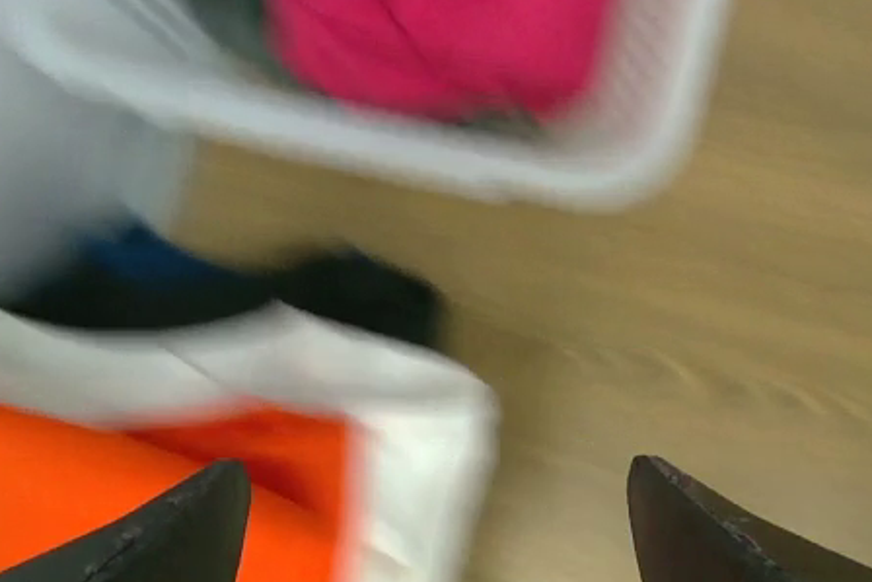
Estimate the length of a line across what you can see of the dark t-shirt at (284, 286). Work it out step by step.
Actual size ≈ 18.2 cm
Endpoints: (39, 273), (439, 295)
Apparent size = √((439 - 39)² + (295 - 273)²) = 401 px
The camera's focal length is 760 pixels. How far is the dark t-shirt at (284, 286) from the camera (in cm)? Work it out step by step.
Depth = focal length × actual size / apparent size = 760 × 18.2 / 401 = 34.5 cm
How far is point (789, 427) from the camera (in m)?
0.359
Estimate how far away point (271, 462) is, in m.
0.289
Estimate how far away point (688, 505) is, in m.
0.115
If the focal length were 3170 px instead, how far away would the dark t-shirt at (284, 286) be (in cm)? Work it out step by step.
Depth = focal length × actual size / apparent size = 3170 × 18.2 / 401 = 143.9 cm
